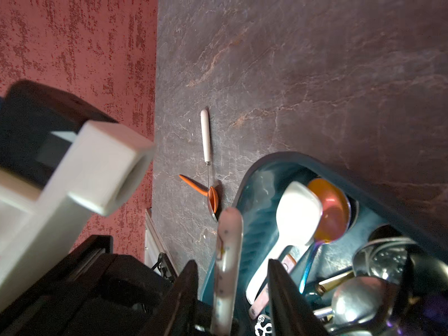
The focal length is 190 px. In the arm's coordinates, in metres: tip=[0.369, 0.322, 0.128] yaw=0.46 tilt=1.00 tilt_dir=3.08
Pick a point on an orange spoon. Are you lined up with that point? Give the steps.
Orange spoon: pixel (193, 185)
Going straight down, the gripper lands at: (232, 272)
Gap right in the image ≈ -0.261 m
Gap up in the image ≈ 0.004 m
Image right, in the arm's axes = (cos(yaw), sin(yaw)) = (cos(0.46), sin(0.46)) = (0.896, 0.444)
Image up, in the arm's axes = (-sin(yaw), cos(yaw)) = (-0.444, 0.896)
Move = gap right · image right + gap up · image up = -0.261 · (0.896, 0.444) + 0.004 · (-0.444, 0.896) = (-0.236, -0.112) m
New position = tip + move = (0.369, 0.322) + (-0.236, -0.112) = (0.133, 0.210) m
Distance to move = √((-0.236)² + (-0.112)²) = 0.261 m
Lined up (within 0.02 m)? 0.261 ≥ 0.02, so no
